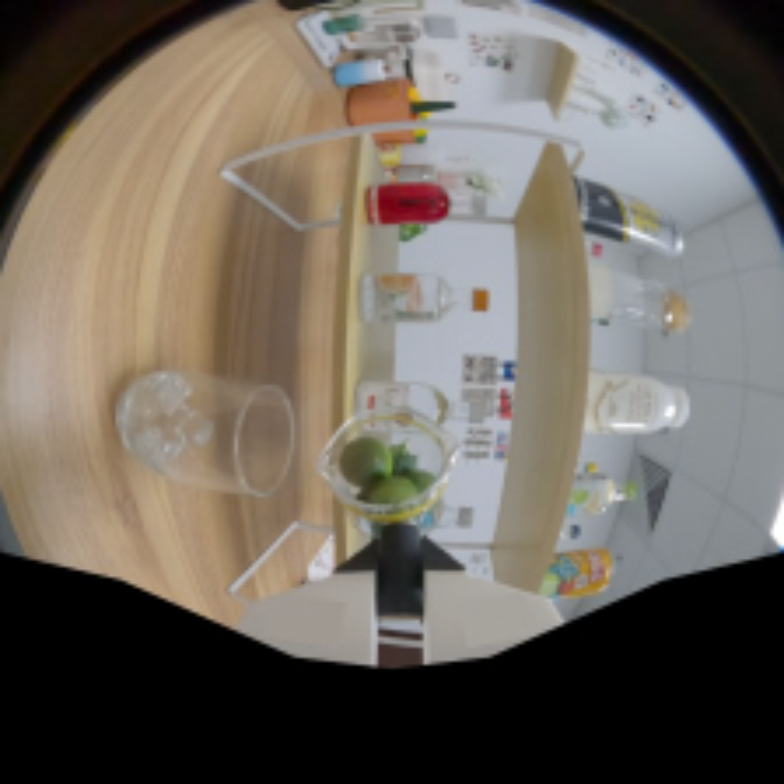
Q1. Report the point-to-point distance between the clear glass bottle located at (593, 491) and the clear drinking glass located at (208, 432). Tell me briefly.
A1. I get 0.280 meters.

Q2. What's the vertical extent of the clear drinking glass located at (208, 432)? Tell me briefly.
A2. Its top is 0.135 meters up.

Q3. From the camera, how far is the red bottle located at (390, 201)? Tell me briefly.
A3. I'd say 0.211 meters.

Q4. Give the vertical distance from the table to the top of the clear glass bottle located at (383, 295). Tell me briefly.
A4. It reaches 0.250 meters.

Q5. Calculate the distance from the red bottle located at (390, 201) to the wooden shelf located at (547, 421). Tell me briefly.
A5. Somewhere around 0.225 meters.

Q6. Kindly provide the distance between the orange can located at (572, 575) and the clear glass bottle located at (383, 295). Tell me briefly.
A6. Straight line: 0.304 meters.

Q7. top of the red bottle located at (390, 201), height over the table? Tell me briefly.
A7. Its top is 0.219 meters up.

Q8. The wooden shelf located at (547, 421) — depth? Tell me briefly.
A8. Approximately 0.237 meters.

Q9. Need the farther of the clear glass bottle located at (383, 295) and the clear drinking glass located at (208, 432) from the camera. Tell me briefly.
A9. I think the clear glass bottle.

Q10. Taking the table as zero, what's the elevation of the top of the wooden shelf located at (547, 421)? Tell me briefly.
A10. Its top is 0.321 meters up.

